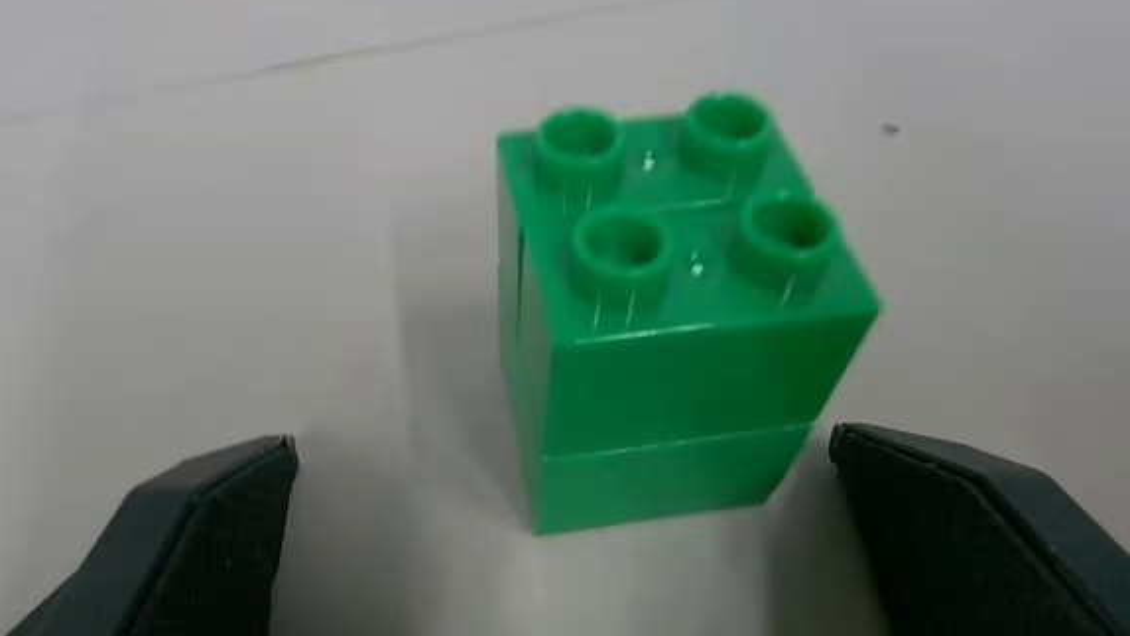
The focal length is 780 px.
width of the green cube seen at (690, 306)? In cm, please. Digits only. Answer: 3.9
